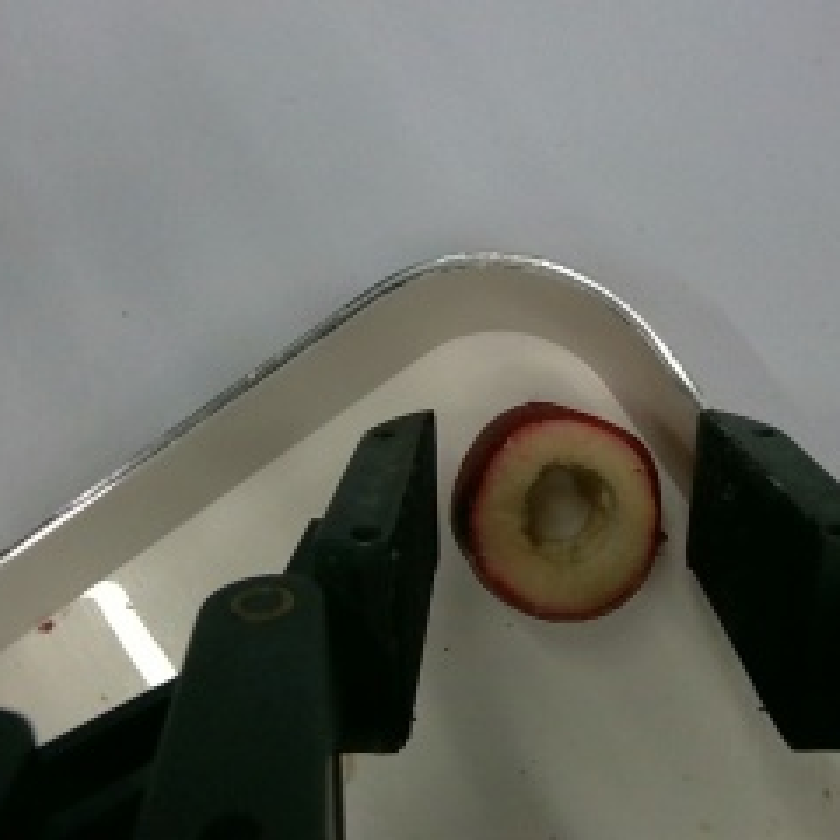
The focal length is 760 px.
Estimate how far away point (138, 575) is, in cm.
13.0
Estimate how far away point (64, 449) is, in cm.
13.6
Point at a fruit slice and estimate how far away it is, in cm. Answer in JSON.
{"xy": [558, 533], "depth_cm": 11.0}
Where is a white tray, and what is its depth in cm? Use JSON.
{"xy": [596, 733], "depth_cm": 11.9}
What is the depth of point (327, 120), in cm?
13.3
